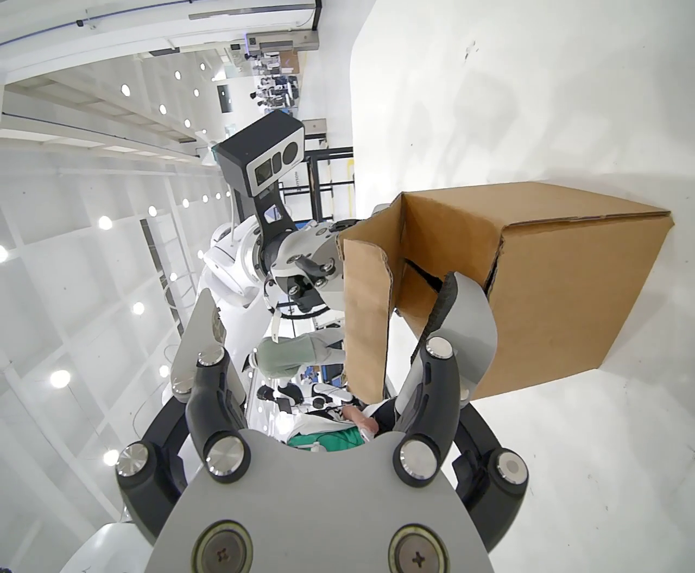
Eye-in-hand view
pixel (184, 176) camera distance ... 19 feet.
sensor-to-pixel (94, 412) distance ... 13 feet.
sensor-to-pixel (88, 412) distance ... 12 feet.
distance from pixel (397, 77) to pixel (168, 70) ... 22 feet.
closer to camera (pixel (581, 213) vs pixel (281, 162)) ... Pixel (581, 213).
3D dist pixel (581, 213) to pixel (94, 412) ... 18 feet.
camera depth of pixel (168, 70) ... 16 feet.
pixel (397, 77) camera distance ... 1 foot.
